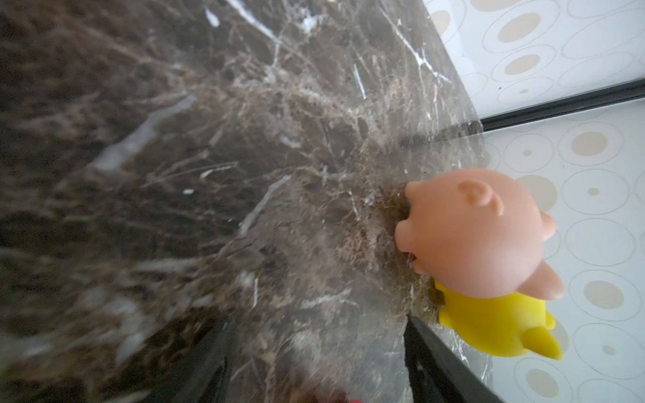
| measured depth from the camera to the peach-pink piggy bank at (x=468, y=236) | 17.4 centimeters. |
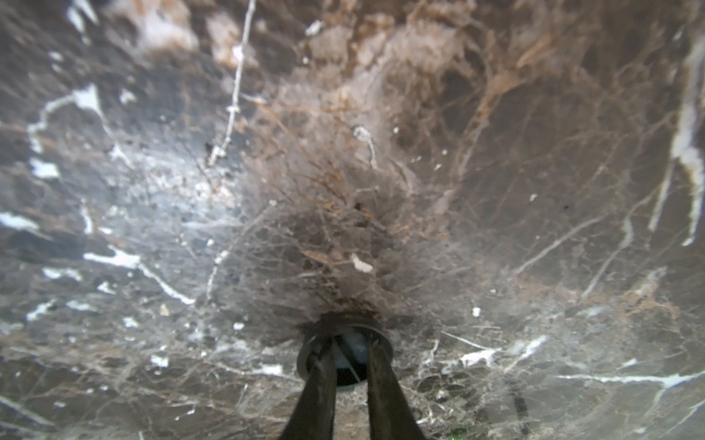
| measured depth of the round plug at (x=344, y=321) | 9.3 centimeters. |
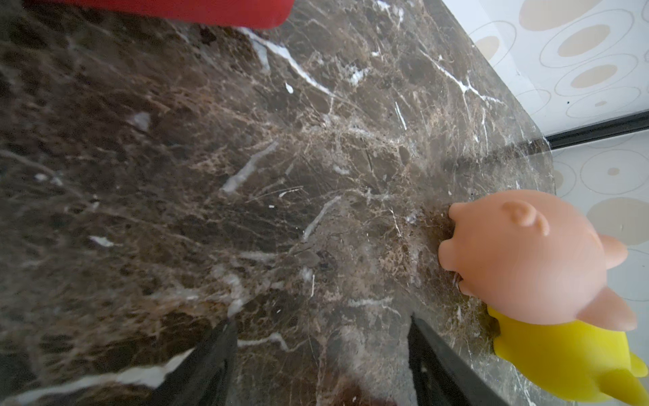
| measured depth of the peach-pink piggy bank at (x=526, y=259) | 17.3 centimeters. |
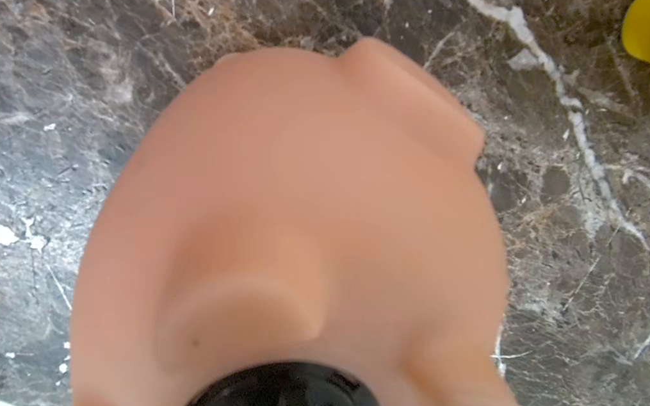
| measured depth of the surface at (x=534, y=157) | 20.6 centimeters. |
